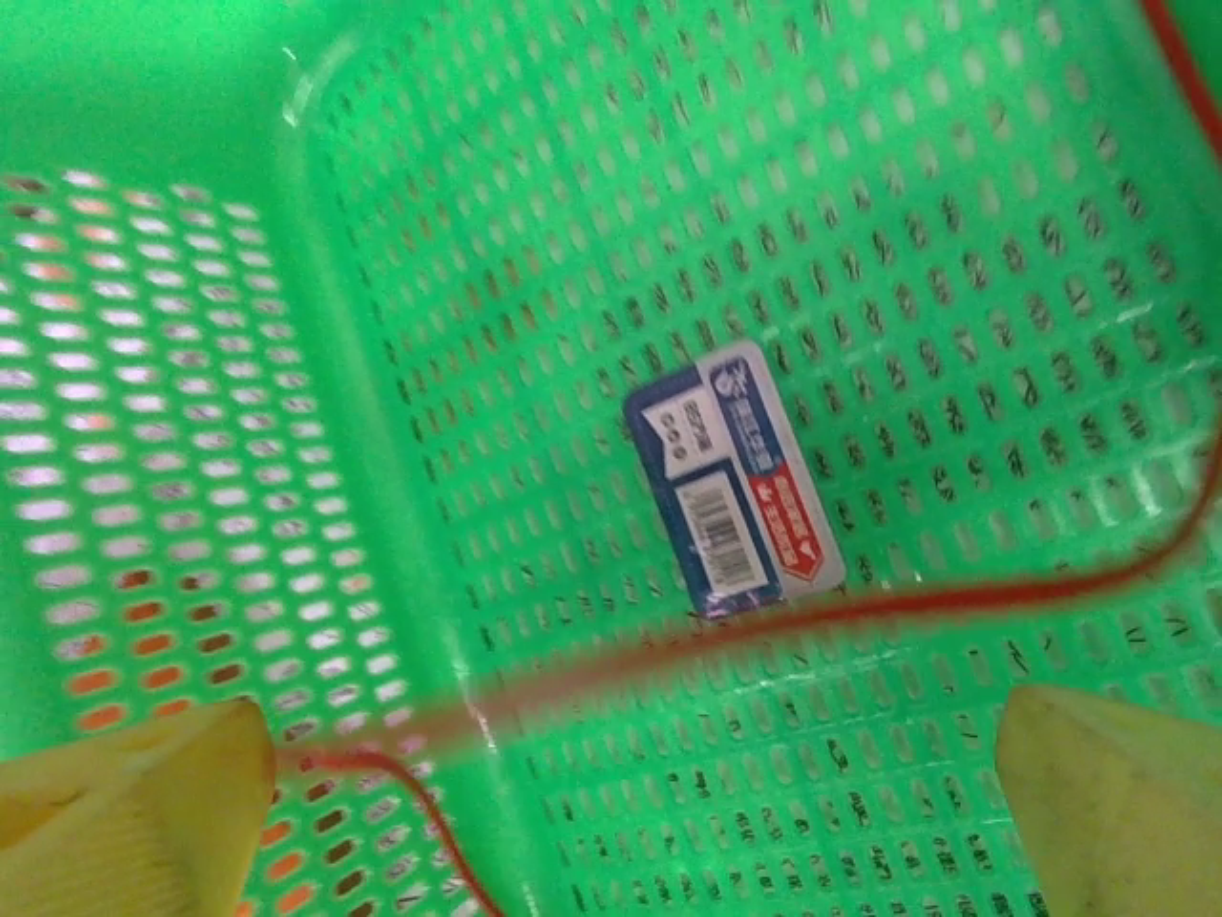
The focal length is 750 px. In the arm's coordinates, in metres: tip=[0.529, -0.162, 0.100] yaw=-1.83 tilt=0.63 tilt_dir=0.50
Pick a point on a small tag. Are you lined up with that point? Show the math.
Small tag: at (745, 516)
Going straight down, the gripper lands at: (782, 615)
Error right in the image ≈ -0.008 m
Error up in the image ≈ 0.021 m
Image right, in the arm's axes = (cos(yaw), sin(yaw)) = (cos(-1.83), sin(-1.83)) = (-0.256, -0.967)
Image up, in the arm's axes = (-sin(yaw), cos(yaw)) = (0.967, -0.256)
Move = error right * image right + error up * image up = -0.008 * (-0.256, -0.967) + 0.021 * (0.967, -0.256) = (0.022, 0.002) m
Goal = tip + move = (0.529, -0.162) + (0.022, 0.002) = (0.551, -0.160) m
Distance to move = sqrt(0.022^2 + 0.002^2) = 0.022 m
Lined up (within 0.02 m)? 0.022 >= 0.02, so no
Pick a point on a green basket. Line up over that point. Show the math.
Green basket: at (350, 266)
Going straight down, the gripper lands at: (782, 615)
Error right in the image ≈ -0.120 m
Error up in the image ≈ 0.088 m
Image right, in the arm's axes = (cos(yaw), sin(yaw)) = (cos(-1.83), sin(-1.83)) = (-0.256, -0.967)
Image up, in the arm's axes = (-sin(yaw), cos(yaw)) = (0.967, -0.256)
Move = error right * image right + error up * image up = -0.120 * (-0.256, -0.967) + 0.088 * (0.967, -0.256) = (0.116, 0.094) m
Goal = tip + move = (0.529, -0.162) + (0.116, 0.094) = (0.645, -0.068) m
Distance to move = sqrt(0.116^2 + 0.094^2) = 0.149 m
Lined up already (within 0.02 m)? 0.149 >= 0.02, so no
